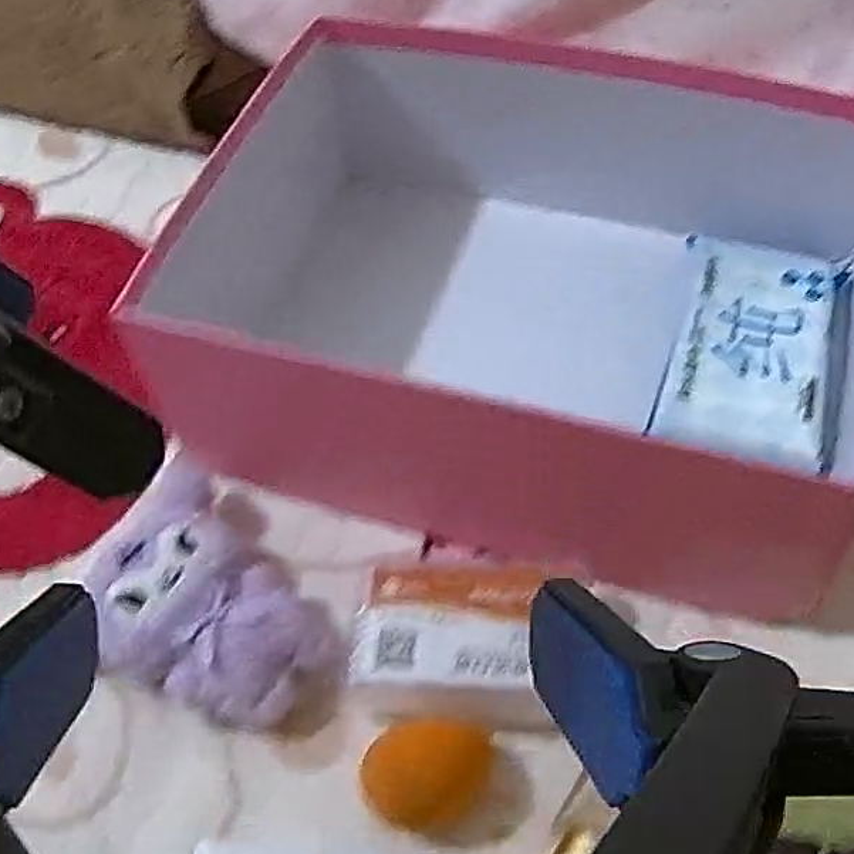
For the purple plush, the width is 6.9 cm.
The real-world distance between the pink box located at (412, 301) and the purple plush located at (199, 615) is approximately 19.9 cm.
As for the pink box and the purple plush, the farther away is the pink box.
